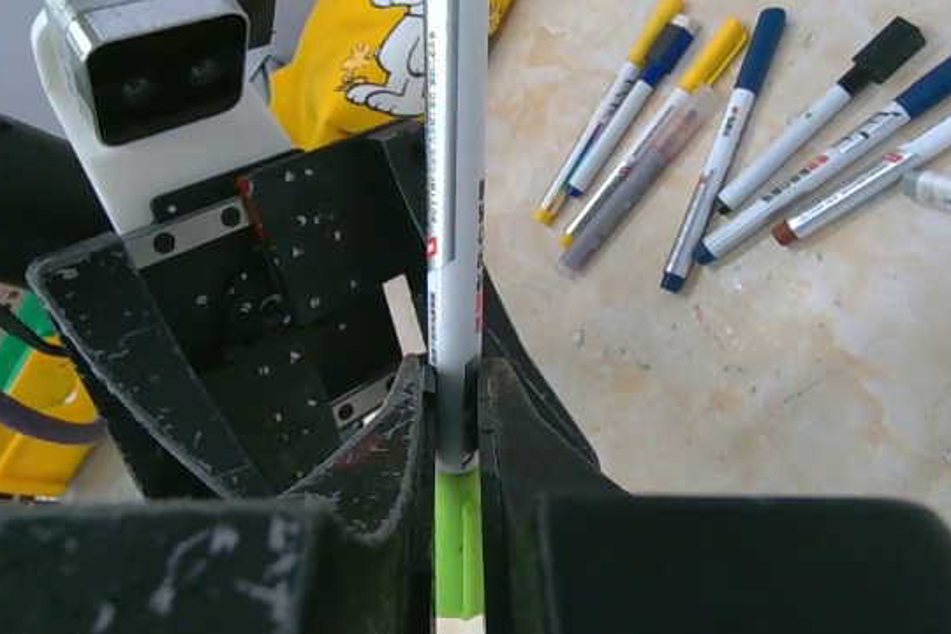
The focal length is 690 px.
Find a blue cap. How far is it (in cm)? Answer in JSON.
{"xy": [772, 20], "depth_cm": 32.0}
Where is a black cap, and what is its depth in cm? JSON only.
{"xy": [888, 50], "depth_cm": 27.4}
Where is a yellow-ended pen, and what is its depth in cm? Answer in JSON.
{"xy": [670, 2], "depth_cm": 36.9}
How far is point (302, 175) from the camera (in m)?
0.201
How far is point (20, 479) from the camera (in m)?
0.760
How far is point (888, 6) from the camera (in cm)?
29.2
